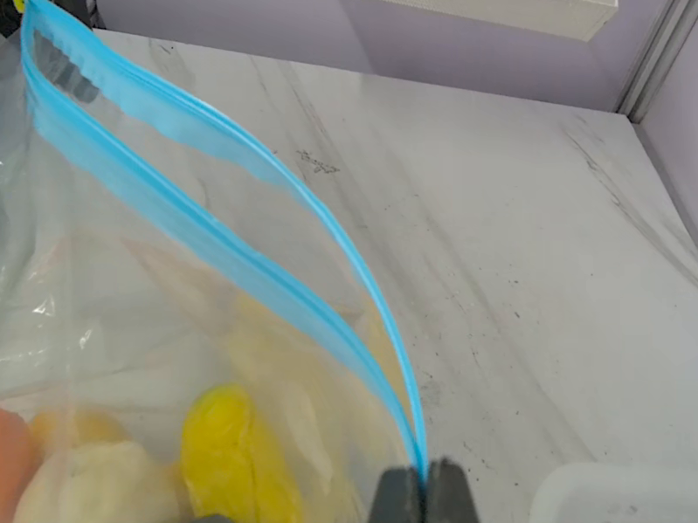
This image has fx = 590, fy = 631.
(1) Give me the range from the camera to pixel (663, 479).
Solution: 32.4 centimetres.
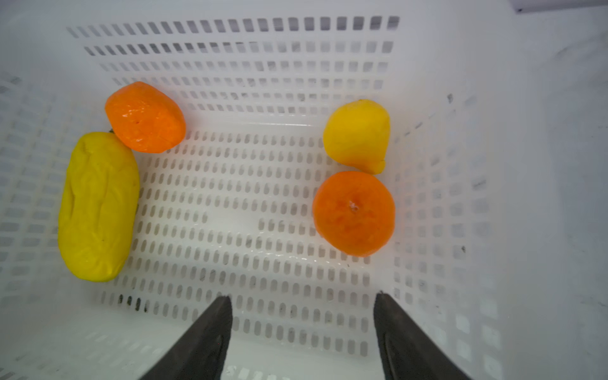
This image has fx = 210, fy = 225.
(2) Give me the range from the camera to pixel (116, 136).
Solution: 19.5 centimetres.
